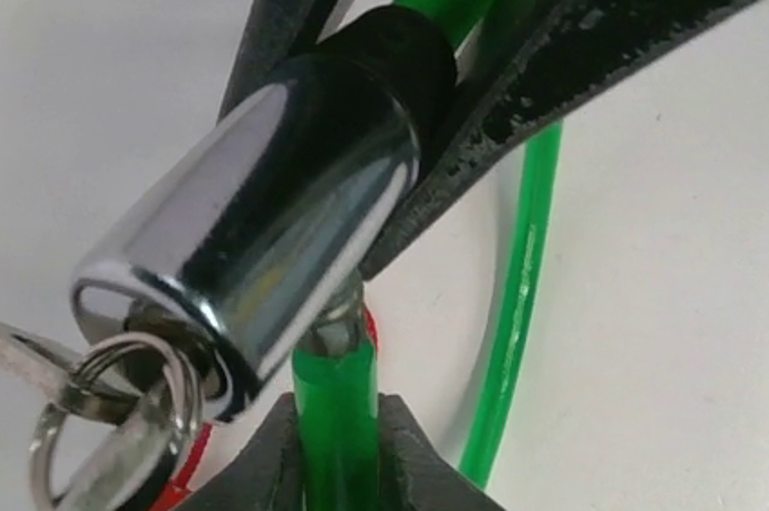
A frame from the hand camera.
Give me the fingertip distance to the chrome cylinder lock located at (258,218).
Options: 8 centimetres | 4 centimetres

8 centimetres

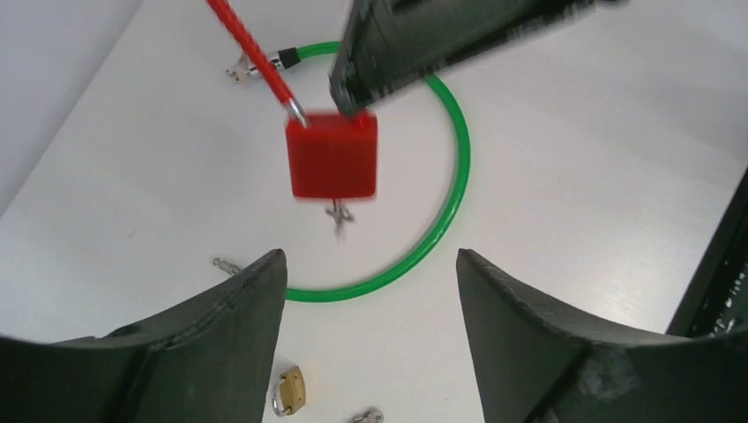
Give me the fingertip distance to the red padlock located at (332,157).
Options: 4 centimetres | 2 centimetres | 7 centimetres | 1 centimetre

4 centimetres

